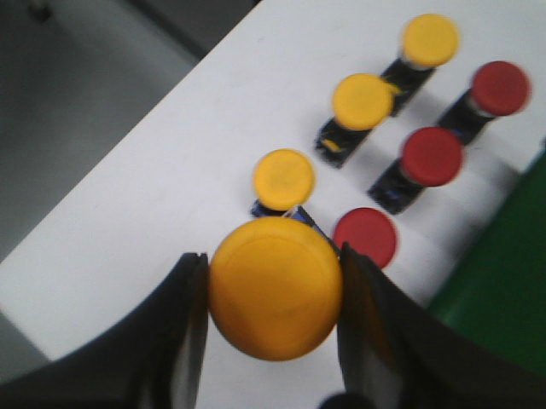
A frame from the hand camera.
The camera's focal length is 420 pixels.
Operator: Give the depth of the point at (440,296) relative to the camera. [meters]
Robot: That's 0.24 m.
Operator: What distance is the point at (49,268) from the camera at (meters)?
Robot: About 0.30 m from the camera.
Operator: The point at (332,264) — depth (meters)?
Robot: Close to 0.12 m.
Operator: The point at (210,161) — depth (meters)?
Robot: Maybe 0.33 m.
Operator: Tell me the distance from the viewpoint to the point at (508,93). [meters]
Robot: About 0.27 m.
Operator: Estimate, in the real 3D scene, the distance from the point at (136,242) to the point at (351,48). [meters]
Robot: It's about 0.24 m.
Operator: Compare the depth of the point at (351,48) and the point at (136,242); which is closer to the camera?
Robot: Should be the point at (136,242).
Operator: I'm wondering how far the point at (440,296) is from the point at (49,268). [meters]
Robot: Looks like 0.27 m.
